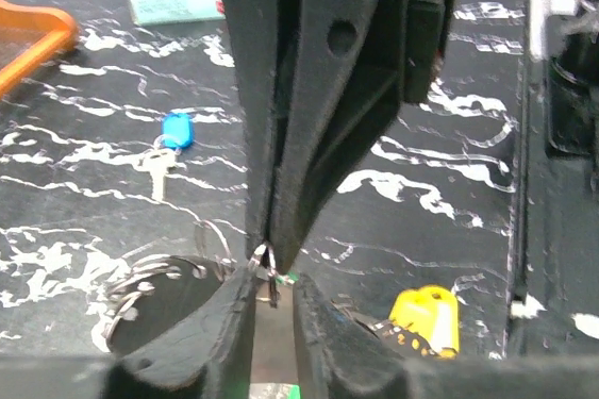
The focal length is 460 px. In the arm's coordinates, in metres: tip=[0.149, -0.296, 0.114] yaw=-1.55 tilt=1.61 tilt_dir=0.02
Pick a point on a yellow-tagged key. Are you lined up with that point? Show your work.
Yellow-tagged key: pixel (425, 310)
Going straight down, the gripper lands at: (292, 394)
Error right in the image ~ 0.070 m
Error up in the image ~ 0.039 m
Image right, in the arm's axes = (cos(yaw), sin(yaw)) = (cos(-1.55), sin(-1.55)) = (0.021, -1.000)
Image up, in the arm's axes = (-sin(yaw), cos(yaw)) = (1.000, 0.021)
Move = error right * image right + error up * image up = 0.070 * (0.021, -1.000) + 0.039 * (1.000, 0.021) = (0.040, -0.069) m
Target = tip + move = (0.149, -0.296) + (0.040, -0.069) = (0.189, -0.365) m
Length of the move = sqrt(0.040**2 + (-0.069)**2) = 0.080 m
Lined up (within 0.02 m)? 0.080 >= 0.02, so no
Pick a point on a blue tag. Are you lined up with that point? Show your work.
Blue tag: pixel (177, 138)
Going straight down, the gripper lands at: (292, 394)
Error right in the image ~ -0.087 m
Error up in the image ~ 0.203 m
Image right, in the arm's axes = (cos(yaw), sin(yaw)) = (cos(-1.55), sin(-1.55)) = (0.021, -1.000)
Image up, in the arm's axes = (-sin(yaw), cos(yaw)) = (1.000, 0.021)
Move = error right * image right + error up * image up = -0.087 * (0.021, -1.000) + 0.203 * (1.000, 0.021) = (0.201, 0.091) m
Target = tip + move = (0.149, -0.296) + (0.201, 0.091) = (0.350, -0.205) m
Length of the move = sqrt(0.201**2 + 0.091**2) = 0.221 m
Lined up (within 0.02 m)? 0.221 >= 0.02, so no
